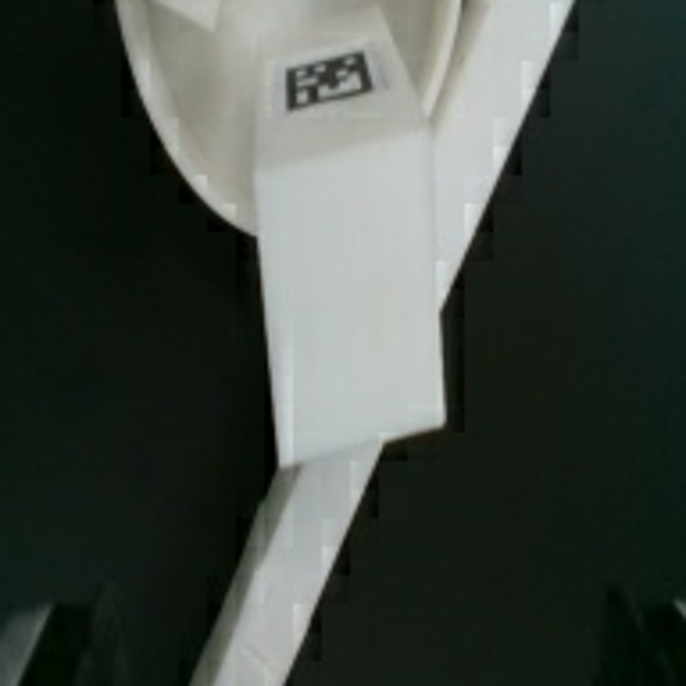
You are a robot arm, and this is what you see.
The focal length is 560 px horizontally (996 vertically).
1. Need depth of point (305, 101) from the camera. Use cm.
12.9
2. Need depth of point (187, 234) from the camera. Use cm.
20.0
3. Need depth of point (405, 12) from the camera. Use cm.
18.1
4. Need depth of point (548, 437) from the camera. Use cm.
22.3
5. Need depth of point (591, 101) from the camera. Use cm.
20.4
